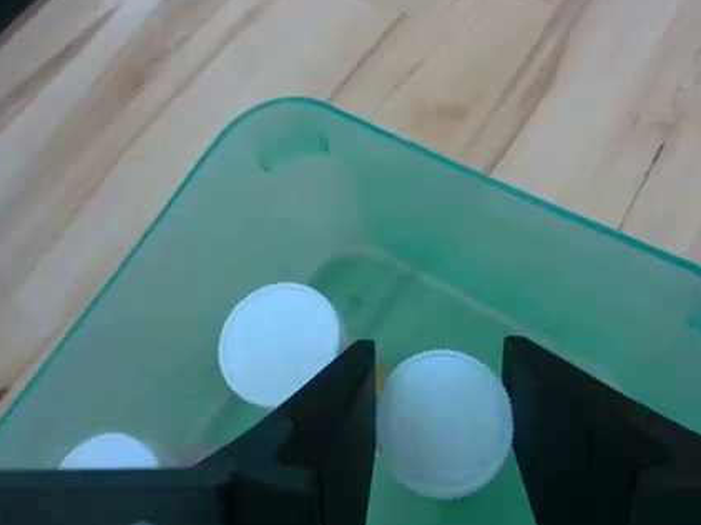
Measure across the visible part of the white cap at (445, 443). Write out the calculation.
Actual span ≈ 2.6 cm
Edges: (445, 351), (445, 499)
Span in pixels = 499 - 351 = 148 px
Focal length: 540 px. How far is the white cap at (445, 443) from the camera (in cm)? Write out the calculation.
Depth = focal length × actual span / span in pixels = 540 × 2.6 / 148 = 9.5 cm
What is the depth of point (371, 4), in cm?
23.3
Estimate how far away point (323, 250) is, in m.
0.188
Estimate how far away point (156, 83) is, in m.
0.235
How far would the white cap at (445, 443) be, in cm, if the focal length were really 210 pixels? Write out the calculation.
Depth = focal length × actual span / span in pixels = 210 × 2.6 / 148 = 3.7 cm
